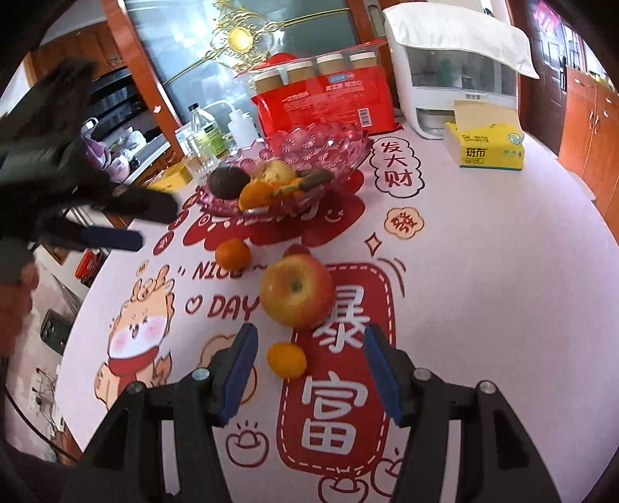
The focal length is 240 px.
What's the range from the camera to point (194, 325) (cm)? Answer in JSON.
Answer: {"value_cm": 26.0}
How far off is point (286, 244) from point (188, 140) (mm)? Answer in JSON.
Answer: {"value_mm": 548}
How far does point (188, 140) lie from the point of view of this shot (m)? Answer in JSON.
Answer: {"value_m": 0.565}
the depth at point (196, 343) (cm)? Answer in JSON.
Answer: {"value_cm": 24.3}
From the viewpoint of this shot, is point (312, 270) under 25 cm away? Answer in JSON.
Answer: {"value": true}
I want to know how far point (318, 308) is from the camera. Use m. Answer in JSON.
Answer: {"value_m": 0.190}
